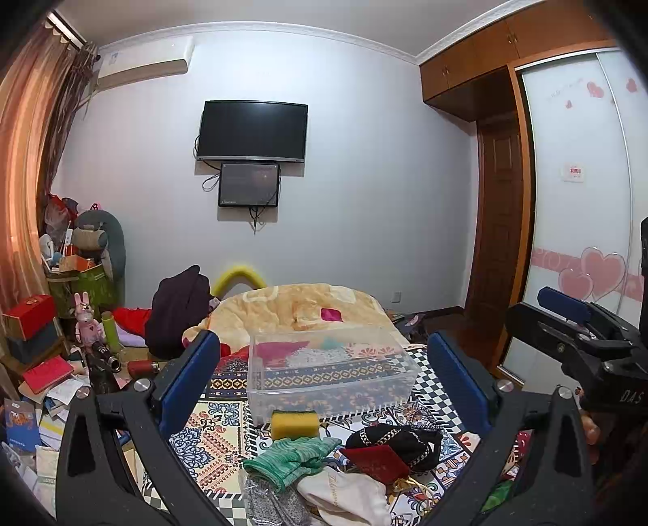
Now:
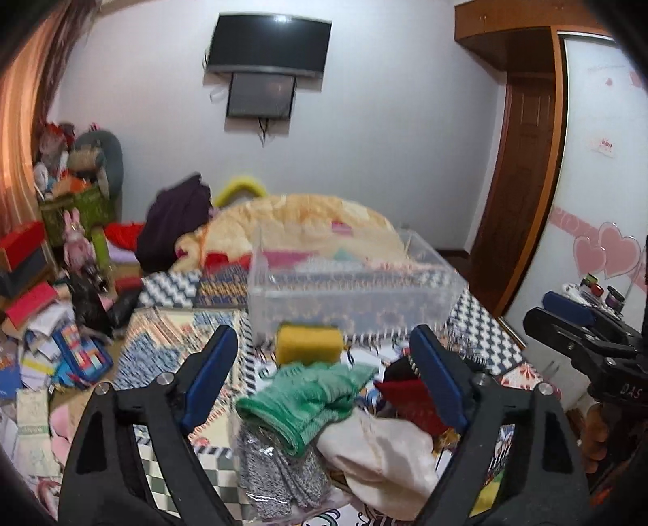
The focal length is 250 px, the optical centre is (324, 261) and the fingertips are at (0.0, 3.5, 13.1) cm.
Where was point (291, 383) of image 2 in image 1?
[278, 451]
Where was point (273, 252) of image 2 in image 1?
[268, 344]
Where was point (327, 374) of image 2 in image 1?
[303, 445]
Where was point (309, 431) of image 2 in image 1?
[289, 479]
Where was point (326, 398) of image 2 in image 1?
[300, 460]
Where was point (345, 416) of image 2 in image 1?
[317, 471]
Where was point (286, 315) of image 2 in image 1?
[278, 404]
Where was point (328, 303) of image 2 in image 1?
[311, 393]
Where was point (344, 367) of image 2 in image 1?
[318, 440]
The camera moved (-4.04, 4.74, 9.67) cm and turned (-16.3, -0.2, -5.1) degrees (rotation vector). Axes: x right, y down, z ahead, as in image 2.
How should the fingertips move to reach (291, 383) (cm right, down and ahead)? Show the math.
Match in image 1: (278, 451)
Lens distortion: too large to triangulate
Depth by eye: about 16.0 cm
Right of the camera: about -2.4 cm
Down from the camera: about 8.6 cm
From the fingertips = (right, down, depth) - fingertips = (-2.4, 8.6, 16.0) - (0.0, 3.5, 13.1) = (-2.4, 5.1, 2.9) cm
If I closed now, would that point be between the fingertips? no
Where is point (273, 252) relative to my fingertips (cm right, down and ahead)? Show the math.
Match in image 1: (268, 344)
Lens distortion: too large to triangulate
Depth by eye: about 37.1 cm
Right of the camera = (x - centre x) * depth / focal length = (273 - 324) * 37.1 / 250 = -7.6 cm
Down from the camera = (y - centre y) * depth / focal length = (252 - 261) * 37.1 / 250 = -1.3 cm
From the fingertips = (right, down, depth) - fingertips = (-7.6, -1.3, 37.1) - (0.0, 3.5, 13.1) = (-7.6, -4.8, 24.0) cm
If I closed now, would that point be between the fingertips? no
